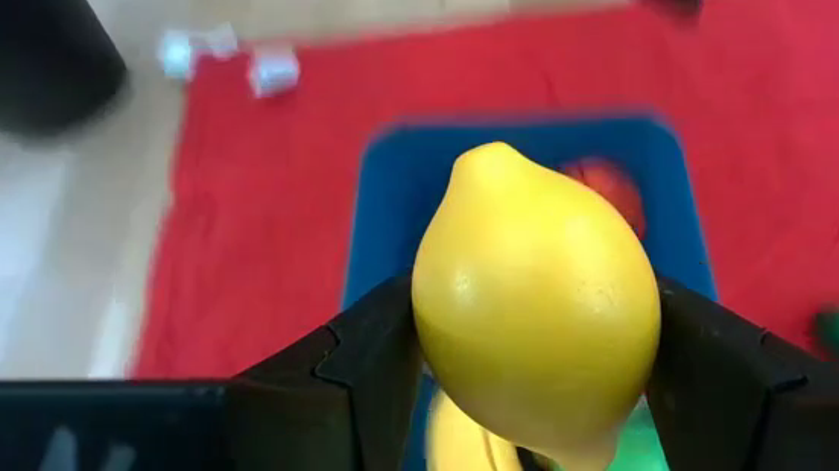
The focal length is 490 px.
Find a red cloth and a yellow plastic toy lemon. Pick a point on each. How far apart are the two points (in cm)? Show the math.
Red cloth: pixel (820, 122), depth ≈ 27.0 cm
Yellow plastic toy lemon: pixel (535, 297), depth ≈ 7.7 cm
Gap across the image ≈ 18.7 cm
Depth gap = 27.0 - 7.7 = 19.3 cm
Distance = √(gap across the image² + depth gap²) = √(18.7² + 19.3²) = 26.9 cm
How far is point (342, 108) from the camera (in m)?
0.30
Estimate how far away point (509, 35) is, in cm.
32.4
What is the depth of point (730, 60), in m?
0.30
